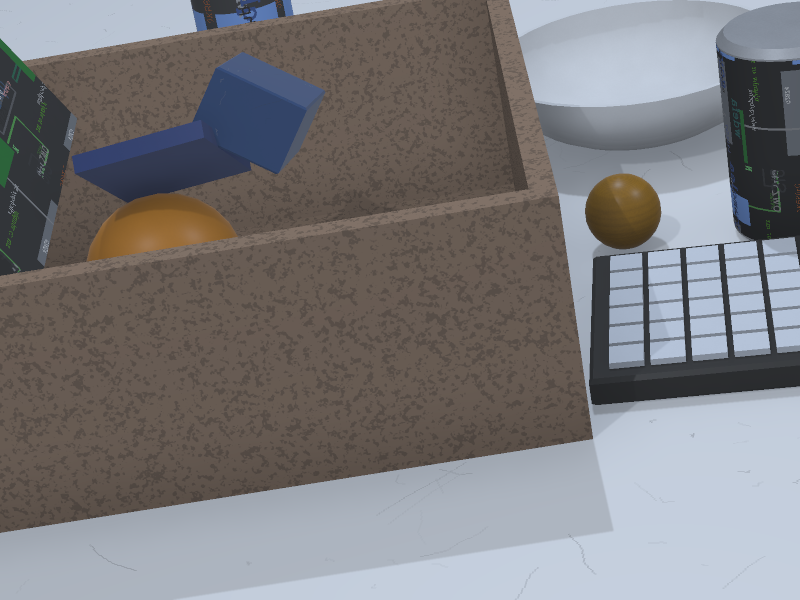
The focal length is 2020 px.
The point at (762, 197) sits 40.3 in from the camera.
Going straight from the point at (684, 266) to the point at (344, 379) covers 8.4 in.
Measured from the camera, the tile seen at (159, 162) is 38.6 in away.
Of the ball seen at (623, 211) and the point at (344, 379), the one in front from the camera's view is the point at (344, 379).
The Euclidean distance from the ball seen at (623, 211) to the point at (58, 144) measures 11.6 in.
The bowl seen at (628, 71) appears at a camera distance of 49.7 in.
